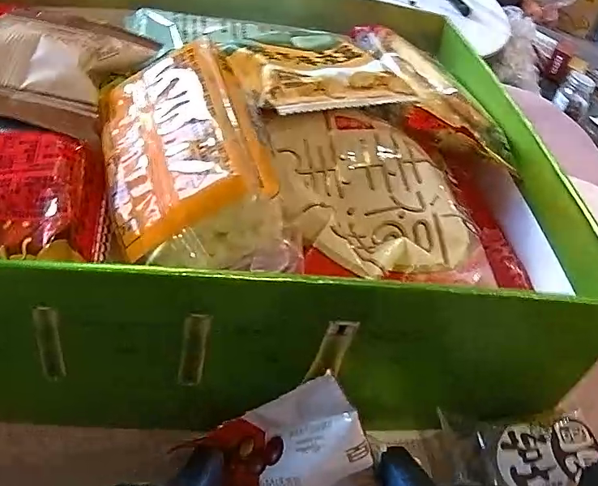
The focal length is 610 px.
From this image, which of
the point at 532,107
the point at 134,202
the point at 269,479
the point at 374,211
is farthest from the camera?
the point at 532,107

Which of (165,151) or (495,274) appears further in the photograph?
(495,274)

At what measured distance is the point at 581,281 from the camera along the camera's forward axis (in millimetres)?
183

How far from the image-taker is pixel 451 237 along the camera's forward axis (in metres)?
0.197

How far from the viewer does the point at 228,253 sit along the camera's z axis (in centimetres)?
15.6

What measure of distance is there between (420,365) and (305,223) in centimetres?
5.4

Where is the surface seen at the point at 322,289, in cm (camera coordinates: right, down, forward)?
(0.5, 1.1, 14.0)

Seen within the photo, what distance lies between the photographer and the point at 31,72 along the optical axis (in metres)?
0.185

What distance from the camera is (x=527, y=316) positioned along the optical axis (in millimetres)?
157

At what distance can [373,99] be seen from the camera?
8.39 inches

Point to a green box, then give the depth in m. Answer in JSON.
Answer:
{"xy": [103, 346], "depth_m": 0.144}

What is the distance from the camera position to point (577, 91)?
2.553 ft

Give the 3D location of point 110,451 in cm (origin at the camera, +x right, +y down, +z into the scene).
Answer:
(-5.6, 6.0, 16.5)

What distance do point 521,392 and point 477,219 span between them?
0.070 metres

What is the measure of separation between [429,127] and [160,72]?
99mm

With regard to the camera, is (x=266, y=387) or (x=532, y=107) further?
(x=532, y=107)

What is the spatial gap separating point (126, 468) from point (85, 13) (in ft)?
0.705

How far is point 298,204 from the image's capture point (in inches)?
7.42

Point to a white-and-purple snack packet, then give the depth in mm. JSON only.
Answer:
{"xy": [309, 483], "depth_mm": 128}
